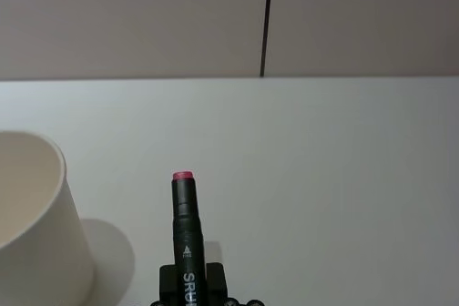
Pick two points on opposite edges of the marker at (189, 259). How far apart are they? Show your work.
Physical size ≈ 1.4 cm
Opposite edges: (175, 261), (204, 258)
Size in pixels = √((204 - 175)² + (261 - 258)²) = 29 px
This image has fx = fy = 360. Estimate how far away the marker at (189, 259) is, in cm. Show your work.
Distance = focal length · physical size / size in pixels = 360 · 1.4 / 29 = 17.4 cm
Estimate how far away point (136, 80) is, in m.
0.43
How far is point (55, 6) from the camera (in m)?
0.38
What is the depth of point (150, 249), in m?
0.28
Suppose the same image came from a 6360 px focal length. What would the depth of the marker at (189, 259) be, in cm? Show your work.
Distance = focal length · physical size / size in pixels = 6360 · 1.4 / 29 = 307.0 cm
